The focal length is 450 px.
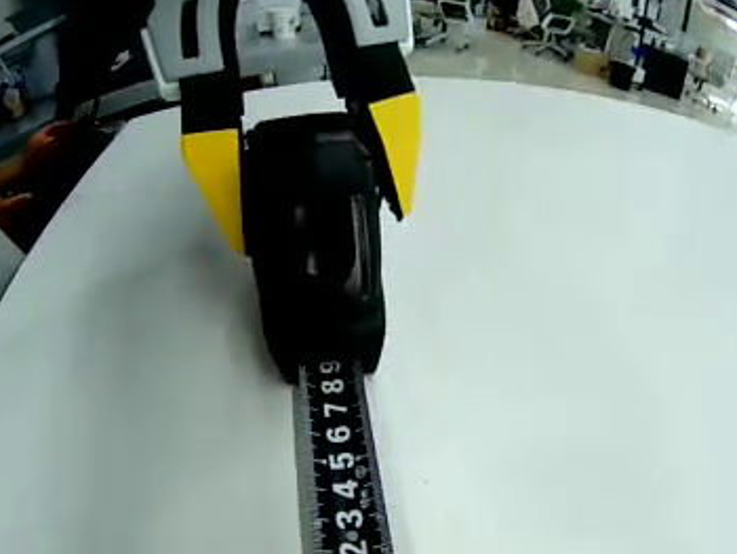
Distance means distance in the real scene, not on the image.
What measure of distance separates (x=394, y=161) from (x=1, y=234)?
287 mm

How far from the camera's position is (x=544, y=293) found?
211 mm

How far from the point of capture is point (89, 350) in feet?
0.607

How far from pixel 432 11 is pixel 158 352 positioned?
174.85 inches

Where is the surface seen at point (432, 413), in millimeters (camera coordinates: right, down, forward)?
(24, 50, 159)

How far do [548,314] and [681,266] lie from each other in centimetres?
12.7

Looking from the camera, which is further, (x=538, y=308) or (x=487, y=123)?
(x=487, y=123)

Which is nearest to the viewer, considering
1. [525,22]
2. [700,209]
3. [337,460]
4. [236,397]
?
[337,460]

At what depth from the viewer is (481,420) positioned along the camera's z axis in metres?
0.156

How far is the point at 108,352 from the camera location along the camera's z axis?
7.24 inches

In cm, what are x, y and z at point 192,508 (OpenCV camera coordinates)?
(-6.0, 7.6, 12.8)

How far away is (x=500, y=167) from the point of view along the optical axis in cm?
31.7

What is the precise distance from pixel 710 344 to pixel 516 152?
0.210 metres

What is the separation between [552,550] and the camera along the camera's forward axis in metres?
0.117

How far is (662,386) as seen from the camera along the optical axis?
16.8 centimetres

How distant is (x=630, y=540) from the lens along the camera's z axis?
117 millimetres

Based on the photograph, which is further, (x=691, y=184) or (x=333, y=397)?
(x=691, y=184)

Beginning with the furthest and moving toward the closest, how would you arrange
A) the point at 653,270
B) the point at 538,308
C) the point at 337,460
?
the point at 653,270
the point at 538,308
the point at 337,460

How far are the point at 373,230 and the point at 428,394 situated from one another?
0.215ft

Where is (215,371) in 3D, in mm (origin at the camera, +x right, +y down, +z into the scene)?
(-63, 38, 174)

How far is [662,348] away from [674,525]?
92 millimetres

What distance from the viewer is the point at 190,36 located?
0.138 m

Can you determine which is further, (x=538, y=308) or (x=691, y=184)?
(x=691, y=184)
